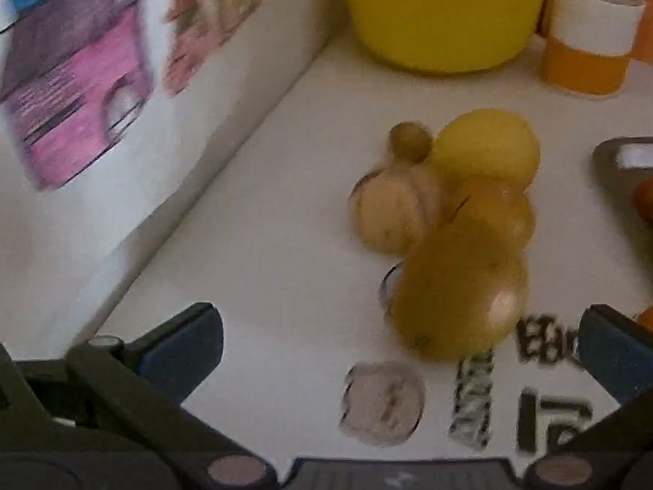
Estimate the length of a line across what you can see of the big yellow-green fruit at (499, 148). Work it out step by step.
Physical size: about 6.0 cm
Endpoints: (433, 144), (539, 151)
Apparent size = sqrt((539 - 433)^2 + (151 - 144)^2) = 106 px
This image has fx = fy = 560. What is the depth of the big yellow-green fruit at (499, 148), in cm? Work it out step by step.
Depth = focal length * physical size / apparent size = 560 * 6.0 / 106 = 31.7 cm
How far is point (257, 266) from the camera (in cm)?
26.9
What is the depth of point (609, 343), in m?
0.12
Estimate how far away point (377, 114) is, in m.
0.41
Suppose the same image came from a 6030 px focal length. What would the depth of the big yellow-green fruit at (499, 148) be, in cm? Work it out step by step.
Depth = focal length * physical size / apparent size = 6030 * 6.0 / 106 = 341.3 cm
